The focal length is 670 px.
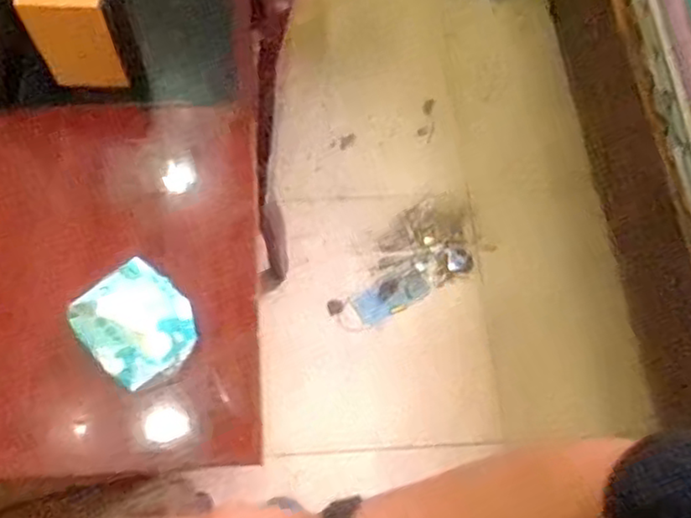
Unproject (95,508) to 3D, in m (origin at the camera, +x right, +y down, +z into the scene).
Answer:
(-0.341, 0.340, 0.907)

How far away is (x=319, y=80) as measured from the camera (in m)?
1.63

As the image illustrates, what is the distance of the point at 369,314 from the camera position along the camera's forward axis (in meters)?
1.50

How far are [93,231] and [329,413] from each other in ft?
2.66

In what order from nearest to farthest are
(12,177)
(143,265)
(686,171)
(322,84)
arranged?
1. (143,265)
2. (12,177)
3. (686,171)
4. (322,84)

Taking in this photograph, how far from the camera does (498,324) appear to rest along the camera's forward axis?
4.974 ft

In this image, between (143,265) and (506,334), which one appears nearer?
(143,265)

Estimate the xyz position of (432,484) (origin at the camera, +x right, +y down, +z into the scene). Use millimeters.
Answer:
(62, 161, 480)

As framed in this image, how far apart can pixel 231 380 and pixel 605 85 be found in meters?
1.12

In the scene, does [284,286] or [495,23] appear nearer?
[284,286]

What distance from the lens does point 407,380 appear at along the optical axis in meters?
1.49

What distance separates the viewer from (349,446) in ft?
4.75

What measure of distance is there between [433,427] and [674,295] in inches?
22.64

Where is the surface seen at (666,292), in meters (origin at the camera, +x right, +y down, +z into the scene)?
(0.545, 0.058, 1.155)

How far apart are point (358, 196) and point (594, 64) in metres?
0.59

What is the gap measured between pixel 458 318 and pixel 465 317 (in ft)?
0.05

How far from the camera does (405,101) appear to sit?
1681mm

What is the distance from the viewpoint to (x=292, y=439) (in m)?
1.42

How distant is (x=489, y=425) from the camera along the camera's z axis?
146.7 cm

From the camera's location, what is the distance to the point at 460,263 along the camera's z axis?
4.971 ft

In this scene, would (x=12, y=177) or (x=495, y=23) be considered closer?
(x=12, y=177)

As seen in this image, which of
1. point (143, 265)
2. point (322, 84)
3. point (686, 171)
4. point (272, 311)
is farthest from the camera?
point (322, 84)

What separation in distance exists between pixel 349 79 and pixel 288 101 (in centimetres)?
17.3
